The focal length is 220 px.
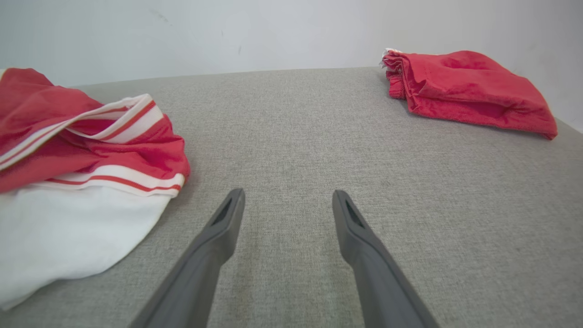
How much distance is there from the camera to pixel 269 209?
149mm

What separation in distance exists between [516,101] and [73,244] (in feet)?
1.198

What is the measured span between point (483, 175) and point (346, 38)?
0.469m

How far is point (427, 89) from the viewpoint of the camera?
20.7 centimetres

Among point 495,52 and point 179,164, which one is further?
point 495,52

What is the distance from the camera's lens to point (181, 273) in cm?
6.6

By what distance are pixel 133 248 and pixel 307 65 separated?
0.540 m

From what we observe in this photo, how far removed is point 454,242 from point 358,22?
0.531m

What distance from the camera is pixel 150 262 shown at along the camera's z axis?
129mm

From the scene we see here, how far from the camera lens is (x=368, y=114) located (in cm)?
23.1

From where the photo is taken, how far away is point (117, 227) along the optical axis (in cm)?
13.7

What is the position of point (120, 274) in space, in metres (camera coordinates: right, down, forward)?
(-0.099, 0.054, 0.125)

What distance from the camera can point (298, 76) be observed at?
33.2 cm

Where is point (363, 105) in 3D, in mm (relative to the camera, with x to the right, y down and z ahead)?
(79, -84, 245)

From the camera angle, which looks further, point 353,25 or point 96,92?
point 353,25

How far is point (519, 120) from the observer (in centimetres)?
20.0

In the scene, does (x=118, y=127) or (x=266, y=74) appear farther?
(x=266, y=74)

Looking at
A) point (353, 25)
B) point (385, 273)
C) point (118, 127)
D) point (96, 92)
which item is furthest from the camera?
point (353, 25)

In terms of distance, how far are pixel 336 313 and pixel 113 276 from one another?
0.127 meters

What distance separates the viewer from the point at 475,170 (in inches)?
6.78

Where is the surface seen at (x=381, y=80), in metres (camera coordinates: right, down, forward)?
(0.124, -0.140, 0.306)

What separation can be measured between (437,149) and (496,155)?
0.051m

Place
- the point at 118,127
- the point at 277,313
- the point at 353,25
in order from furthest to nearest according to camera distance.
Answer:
the point at 353,25, the point at 118,127, the point at 277,313
